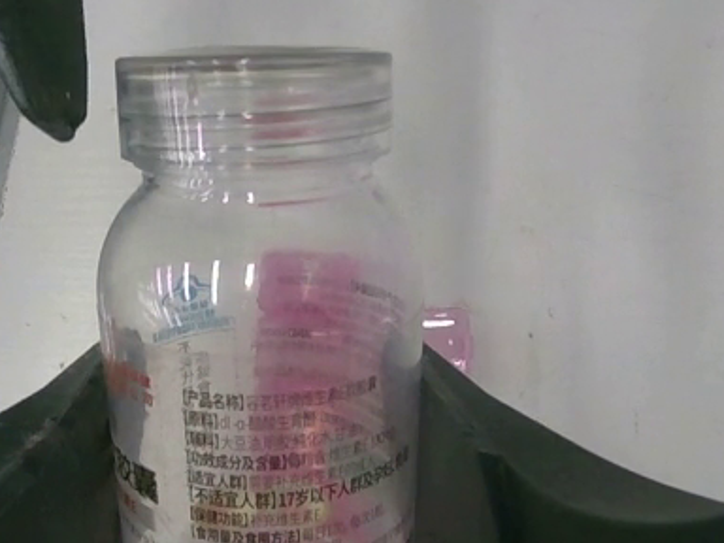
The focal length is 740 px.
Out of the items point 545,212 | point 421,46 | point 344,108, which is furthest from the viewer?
point 421,46

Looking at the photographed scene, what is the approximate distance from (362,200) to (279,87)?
2.0 centimetres

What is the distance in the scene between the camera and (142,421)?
9.9 centimetres

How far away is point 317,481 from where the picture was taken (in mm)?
100

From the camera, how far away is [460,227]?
12.22 inches

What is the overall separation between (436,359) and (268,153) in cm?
5.6

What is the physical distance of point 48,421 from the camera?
9.4 cm

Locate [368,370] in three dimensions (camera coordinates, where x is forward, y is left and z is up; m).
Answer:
(0.101, -0.001, -0.014)

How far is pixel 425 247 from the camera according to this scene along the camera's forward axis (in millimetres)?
308

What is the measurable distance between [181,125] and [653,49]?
298mm

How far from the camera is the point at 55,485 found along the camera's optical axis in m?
0.086

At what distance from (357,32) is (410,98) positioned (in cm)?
4.1

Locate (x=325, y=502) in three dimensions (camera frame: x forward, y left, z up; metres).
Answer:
(0.102, 0.005, -0.032)

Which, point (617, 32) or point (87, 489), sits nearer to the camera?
point (87, 489)

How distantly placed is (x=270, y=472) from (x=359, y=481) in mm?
14

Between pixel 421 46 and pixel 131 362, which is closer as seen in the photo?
pixel 131 362

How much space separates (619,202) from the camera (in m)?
0.315

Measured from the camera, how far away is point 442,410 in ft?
0.362

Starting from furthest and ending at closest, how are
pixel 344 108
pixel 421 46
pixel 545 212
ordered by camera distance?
pixel 421 46 → pixel 545 212 → pixel 344 108

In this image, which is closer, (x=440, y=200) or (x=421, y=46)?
(x=440, y=200)

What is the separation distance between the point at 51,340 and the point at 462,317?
16.8cm

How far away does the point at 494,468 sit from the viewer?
0.283 ft

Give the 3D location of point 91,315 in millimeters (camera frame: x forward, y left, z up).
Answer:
(295, 113, -19)
